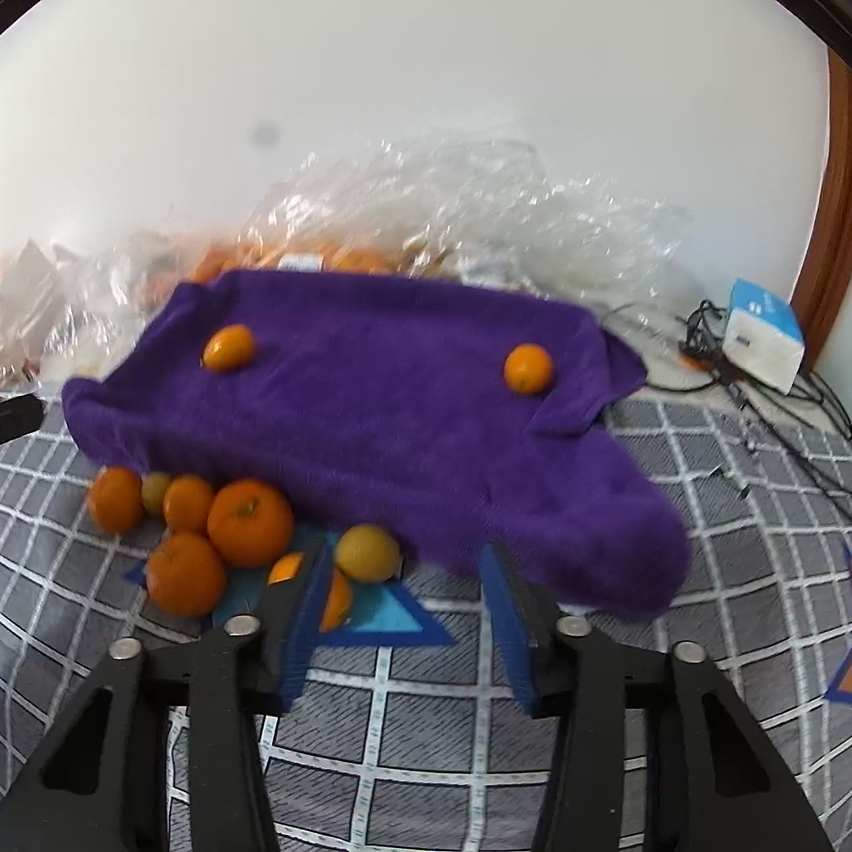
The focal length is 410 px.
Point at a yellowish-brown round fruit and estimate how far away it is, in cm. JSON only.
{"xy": [365, 554], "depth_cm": 16.7}
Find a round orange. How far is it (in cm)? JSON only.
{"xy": [252, 519], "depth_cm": 16.7}
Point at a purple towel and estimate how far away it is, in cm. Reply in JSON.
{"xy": [372, 404], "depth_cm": 25.4}
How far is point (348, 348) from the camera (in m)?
0.297
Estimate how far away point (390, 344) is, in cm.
29.9
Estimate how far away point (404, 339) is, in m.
0.303
